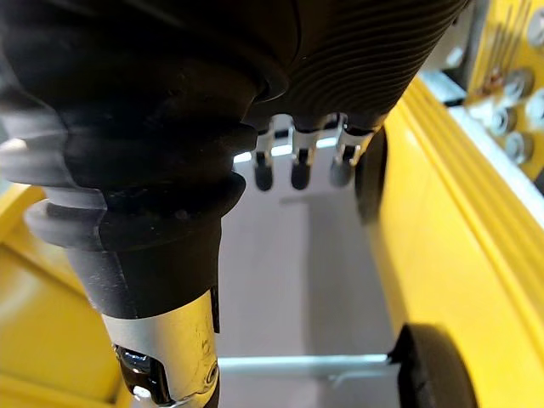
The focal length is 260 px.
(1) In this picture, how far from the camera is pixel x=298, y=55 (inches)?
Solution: 2.8 inches.
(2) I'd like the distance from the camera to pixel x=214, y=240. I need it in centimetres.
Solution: 7.5 centimetres.
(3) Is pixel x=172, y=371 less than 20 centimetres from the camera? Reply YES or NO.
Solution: YES.
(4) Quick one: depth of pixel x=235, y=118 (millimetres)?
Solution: 66 millimetres.
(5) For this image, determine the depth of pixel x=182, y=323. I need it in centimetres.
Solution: 7.9 centimetres.
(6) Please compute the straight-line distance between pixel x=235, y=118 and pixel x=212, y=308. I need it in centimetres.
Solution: 6.2 centimetres.
